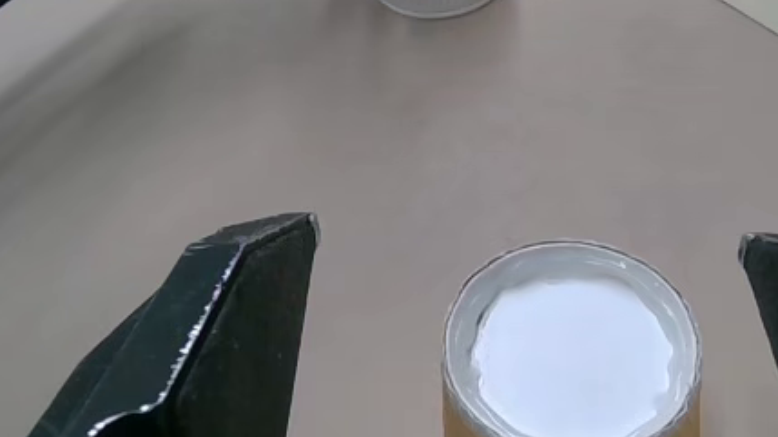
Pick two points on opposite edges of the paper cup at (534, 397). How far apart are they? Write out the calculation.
Actual size ≈ 4.9 cm
Edge pixels: (445, 397), (699, 397)
Size in pixels = 699 - 445 = 254 px
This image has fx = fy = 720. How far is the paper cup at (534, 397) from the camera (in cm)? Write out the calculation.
Distance = focal length * actual size / size in pixels = 720 * 4.9 / 254 = 13.9 cm
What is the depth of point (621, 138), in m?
0.301
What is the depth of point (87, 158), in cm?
32.0
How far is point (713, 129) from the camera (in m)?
0.301
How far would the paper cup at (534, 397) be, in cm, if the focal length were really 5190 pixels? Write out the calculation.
Distance = focal length * actual size / size in pixels = 5190 * 4.9 / 254 = 100.1 cm
